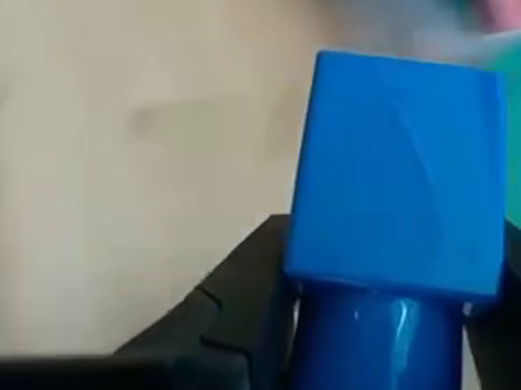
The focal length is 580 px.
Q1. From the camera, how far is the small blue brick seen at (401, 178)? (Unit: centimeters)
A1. Maybe 7.9 cm.

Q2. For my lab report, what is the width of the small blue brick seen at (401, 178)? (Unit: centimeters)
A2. That'd be about 2.8 cm.

